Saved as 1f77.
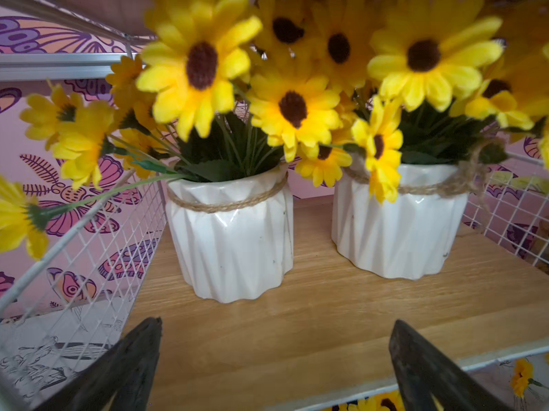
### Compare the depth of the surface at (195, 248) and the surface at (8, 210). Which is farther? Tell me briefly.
The surface at (195, 248) is more distant.

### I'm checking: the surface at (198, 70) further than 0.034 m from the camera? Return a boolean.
true

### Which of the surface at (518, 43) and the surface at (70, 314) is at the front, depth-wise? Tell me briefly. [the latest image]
the surface at (518, 43)

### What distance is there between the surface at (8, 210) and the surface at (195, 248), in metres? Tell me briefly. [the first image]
I get 0.08 m.

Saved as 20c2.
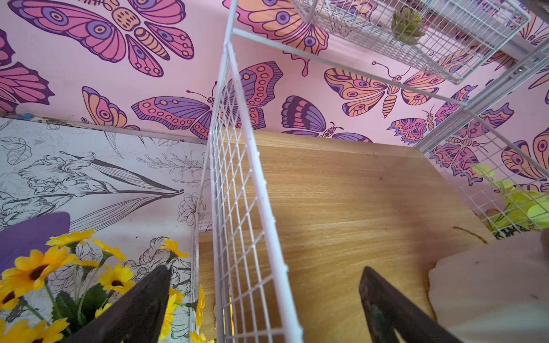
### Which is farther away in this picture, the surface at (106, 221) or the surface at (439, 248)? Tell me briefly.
The surface at (106, 221) is the more distant one.

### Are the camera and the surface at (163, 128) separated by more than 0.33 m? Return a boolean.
true

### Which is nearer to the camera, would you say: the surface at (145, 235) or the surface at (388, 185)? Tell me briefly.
The surface at (388, 185) is nearer the lens.

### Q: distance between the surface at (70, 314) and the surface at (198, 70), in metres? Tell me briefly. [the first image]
I get 0.57 m.

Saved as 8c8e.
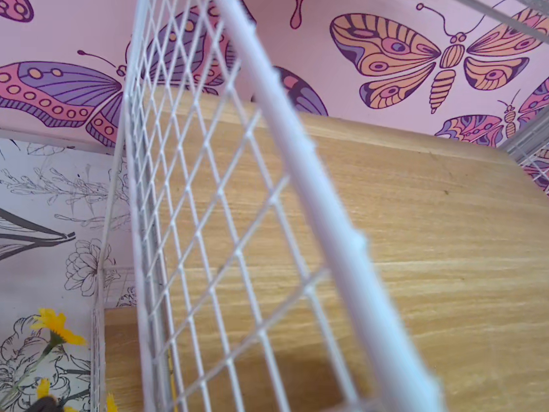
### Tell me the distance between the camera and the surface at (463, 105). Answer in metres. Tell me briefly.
Around 0.62 m.

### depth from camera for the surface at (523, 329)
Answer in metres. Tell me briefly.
0.16 m or so.

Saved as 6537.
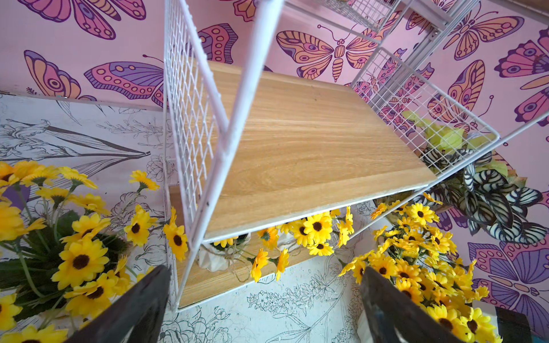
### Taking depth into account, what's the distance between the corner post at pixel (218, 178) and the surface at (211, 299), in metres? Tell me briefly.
About 0.30 m.

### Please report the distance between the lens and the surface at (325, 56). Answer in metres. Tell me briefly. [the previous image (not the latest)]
Close to 0.46 m.

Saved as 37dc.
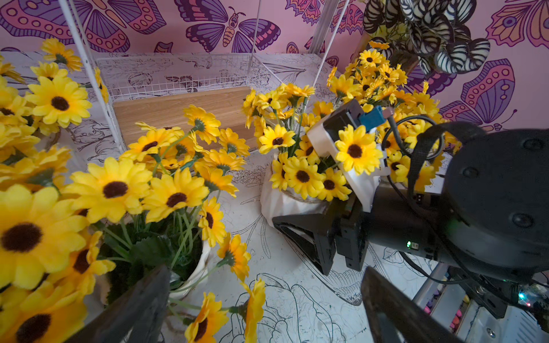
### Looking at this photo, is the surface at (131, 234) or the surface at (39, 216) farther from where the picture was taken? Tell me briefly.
The surface at (131, 234) is the more distant one.

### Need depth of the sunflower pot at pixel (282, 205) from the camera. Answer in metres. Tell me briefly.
Estimated at 0.21 m.

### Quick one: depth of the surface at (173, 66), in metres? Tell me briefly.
It's roughly 0.50 m from the lens.

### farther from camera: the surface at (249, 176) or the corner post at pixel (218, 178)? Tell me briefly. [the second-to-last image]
That's the surface at (249, 176).

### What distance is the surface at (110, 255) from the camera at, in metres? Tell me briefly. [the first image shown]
I'd estimate 0.48 m.

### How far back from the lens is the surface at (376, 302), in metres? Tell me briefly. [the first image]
0.15 m, roughly.

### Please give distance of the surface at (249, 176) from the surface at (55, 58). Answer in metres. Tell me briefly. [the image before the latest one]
The distance is about 0.50 m.

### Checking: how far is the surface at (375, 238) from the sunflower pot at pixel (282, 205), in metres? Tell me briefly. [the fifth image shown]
roughly 0.10 m

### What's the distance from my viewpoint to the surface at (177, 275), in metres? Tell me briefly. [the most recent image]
Around 0.16 m.

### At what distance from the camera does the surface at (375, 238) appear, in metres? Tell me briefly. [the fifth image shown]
The camera is 0.19 m from the surface at (375, 238).

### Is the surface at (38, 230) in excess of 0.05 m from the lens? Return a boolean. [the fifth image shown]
true

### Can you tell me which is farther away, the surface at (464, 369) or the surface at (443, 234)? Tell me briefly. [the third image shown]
The surface at (443, 234) is further.

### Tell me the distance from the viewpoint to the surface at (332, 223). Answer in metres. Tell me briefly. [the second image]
About 0.15 m from the camera.

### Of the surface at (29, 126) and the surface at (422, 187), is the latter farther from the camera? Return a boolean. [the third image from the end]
false

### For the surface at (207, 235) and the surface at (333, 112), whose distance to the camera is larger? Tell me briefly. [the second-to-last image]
That's the surface at (333, 112).

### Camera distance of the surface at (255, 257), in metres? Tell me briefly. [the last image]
Close to 0.25 m.

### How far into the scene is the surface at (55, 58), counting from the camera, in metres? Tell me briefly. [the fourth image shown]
Roughly 0.37 m.

